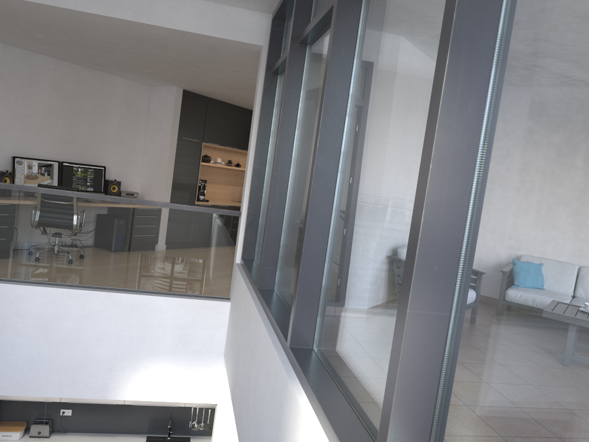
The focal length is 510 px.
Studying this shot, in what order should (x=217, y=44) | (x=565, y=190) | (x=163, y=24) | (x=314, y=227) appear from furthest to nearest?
(x=217, y=44), (x=163, y=24), (x=314, y=227), (x=565, y=190)

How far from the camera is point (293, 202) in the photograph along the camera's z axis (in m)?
3.48

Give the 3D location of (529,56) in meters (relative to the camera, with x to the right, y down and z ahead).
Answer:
(0.53, -0.37, 1.15)

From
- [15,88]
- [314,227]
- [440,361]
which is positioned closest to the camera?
[440,361]

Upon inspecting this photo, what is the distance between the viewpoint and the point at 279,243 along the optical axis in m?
3.76

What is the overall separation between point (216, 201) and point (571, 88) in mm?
9175

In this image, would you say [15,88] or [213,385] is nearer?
[213,385]

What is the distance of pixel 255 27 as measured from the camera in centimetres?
481

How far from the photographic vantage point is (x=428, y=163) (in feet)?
4.27

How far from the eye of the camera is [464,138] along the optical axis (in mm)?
1298

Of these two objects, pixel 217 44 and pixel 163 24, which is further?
pixel 217 44

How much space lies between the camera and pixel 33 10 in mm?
4687

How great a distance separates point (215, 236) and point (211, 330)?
923 mm

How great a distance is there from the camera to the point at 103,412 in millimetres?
7309

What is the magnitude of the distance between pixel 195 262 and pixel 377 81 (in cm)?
336

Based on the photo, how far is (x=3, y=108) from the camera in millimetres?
6663

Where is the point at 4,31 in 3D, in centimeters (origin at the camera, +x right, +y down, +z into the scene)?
(-332, -216, 583)

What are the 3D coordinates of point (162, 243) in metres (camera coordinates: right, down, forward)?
(-1.28, 0.22, 4.96)

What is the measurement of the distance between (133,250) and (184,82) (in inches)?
145

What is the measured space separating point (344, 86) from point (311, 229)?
2.36 ft

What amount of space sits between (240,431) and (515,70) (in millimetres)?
3044

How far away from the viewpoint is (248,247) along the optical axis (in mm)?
4969

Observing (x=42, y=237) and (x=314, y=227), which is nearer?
(x=314, y=227)
